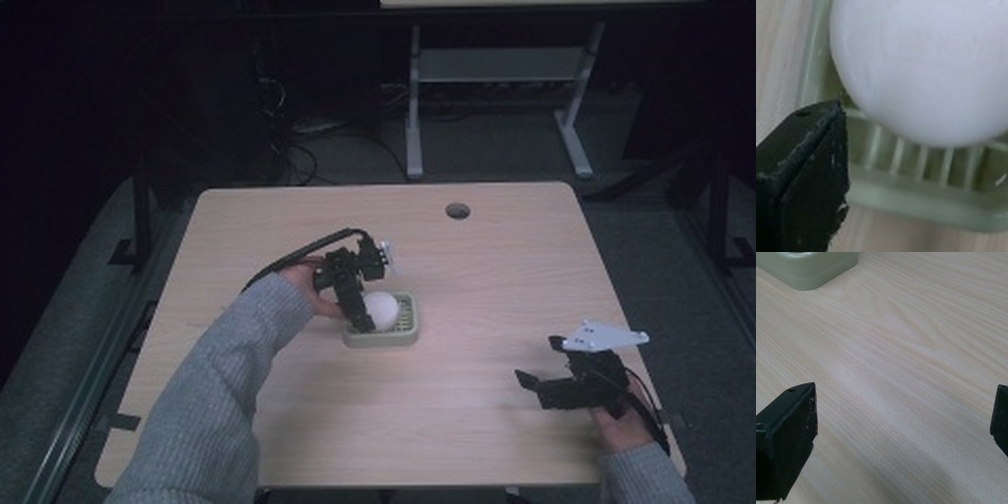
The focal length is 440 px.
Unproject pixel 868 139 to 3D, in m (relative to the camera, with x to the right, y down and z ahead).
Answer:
(-0.004, 0.004, 0.158)

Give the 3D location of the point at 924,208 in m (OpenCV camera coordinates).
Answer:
(0.014, 0.027, 0.143)

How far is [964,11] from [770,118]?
9.5 cm

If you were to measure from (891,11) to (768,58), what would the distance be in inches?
2.85

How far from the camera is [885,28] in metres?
0.119

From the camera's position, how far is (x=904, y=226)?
176mm

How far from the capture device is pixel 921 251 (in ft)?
0.578

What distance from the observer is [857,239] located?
0.180 m

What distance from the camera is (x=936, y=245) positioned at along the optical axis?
0.175 m

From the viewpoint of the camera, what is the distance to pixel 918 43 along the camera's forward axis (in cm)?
11.8

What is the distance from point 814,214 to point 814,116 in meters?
0.020

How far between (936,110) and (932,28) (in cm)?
2.3

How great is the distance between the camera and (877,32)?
12.0 cm

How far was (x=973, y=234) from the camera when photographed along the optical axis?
0.171 metres

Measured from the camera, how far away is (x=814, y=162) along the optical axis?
83 millimetres

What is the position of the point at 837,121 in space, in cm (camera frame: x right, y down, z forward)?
(-0.9, -0.1, 9.3)

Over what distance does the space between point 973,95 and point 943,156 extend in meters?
0.044
